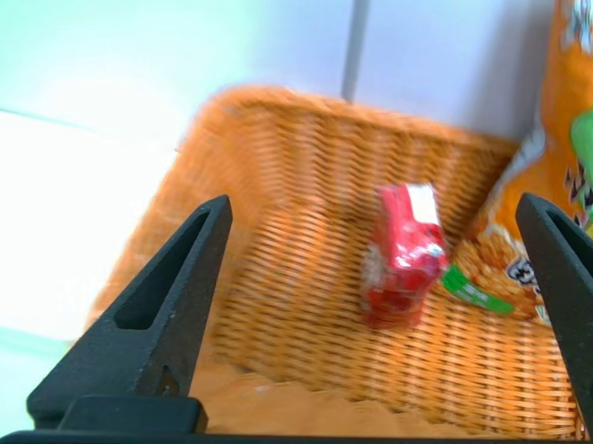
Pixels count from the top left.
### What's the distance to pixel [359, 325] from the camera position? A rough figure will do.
0.26 m

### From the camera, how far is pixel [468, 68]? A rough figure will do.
0.21 m

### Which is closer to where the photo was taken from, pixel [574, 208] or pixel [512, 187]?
pixel [574, 208]

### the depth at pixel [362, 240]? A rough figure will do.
0.29 m

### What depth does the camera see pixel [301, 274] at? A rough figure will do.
0.28 m

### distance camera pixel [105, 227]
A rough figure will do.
0.30 m

